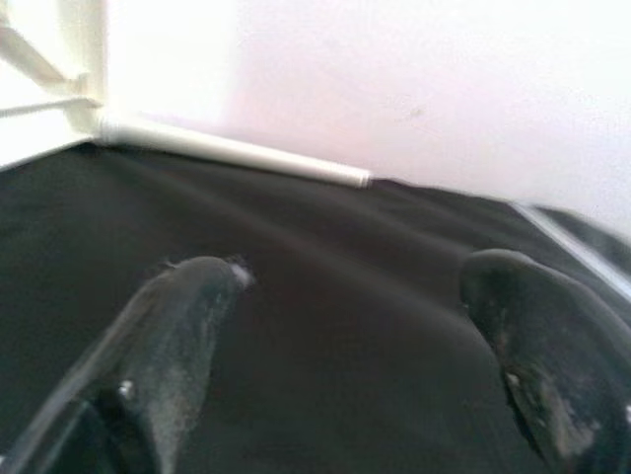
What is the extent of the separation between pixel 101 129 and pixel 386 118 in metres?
0.423

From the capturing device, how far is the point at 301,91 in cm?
63.7

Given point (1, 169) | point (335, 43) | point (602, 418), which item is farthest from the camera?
point (335, 43)

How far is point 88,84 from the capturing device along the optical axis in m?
0.487

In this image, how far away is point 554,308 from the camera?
0.227 ft

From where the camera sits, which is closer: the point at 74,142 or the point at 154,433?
the point at 154,433

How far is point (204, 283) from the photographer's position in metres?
0.080

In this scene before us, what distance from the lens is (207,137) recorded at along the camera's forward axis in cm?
55.5

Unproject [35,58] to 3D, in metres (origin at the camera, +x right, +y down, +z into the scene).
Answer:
(-0.278, -0.171, 0.395)

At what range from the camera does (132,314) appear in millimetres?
67

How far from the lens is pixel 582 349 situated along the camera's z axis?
0.204 feet

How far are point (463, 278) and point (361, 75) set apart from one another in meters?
0.592

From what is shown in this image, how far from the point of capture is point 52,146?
44.9 cm

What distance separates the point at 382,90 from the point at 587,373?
0.631 meters

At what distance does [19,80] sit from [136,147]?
158 millimetres

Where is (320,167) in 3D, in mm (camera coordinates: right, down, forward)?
(8, -91, 571)

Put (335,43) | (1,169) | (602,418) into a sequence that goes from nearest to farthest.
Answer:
(602,418), (1,169), (335,43)

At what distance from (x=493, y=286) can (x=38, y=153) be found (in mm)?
492

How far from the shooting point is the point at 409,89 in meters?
0.637

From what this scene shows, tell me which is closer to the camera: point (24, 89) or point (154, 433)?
point (154, 433)

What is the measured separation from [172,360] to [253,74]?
0.627 m

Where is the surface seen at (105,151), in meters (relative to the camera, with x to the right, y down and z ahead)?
(-0.265, -0.100, 0.500)
